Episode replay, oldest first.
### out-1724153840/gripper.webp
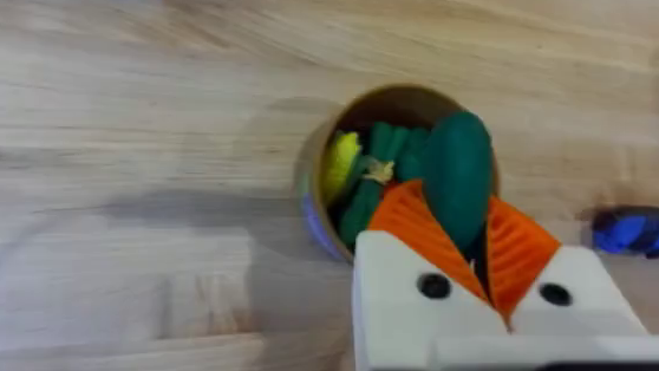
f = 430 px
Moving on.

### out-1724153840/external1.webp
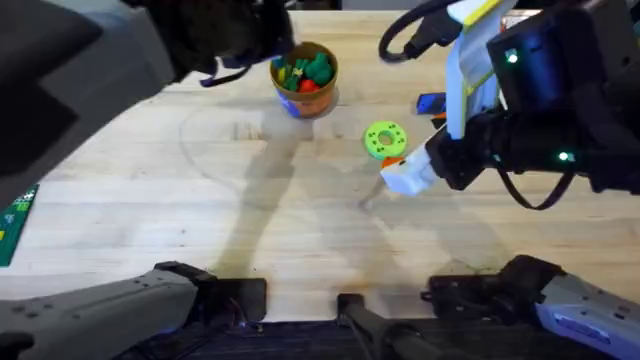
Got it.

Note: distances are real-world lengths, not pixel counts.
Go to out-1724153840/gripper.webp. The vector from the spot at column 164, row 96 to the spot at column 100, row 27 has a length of 7.2 centimeters.
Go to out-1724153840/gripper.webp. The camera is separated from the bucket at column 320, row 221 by 28.0 centimeters.
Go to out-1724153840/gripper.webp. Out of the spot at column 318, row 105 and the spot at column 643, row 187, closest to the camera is the spot at column 318, row 105.
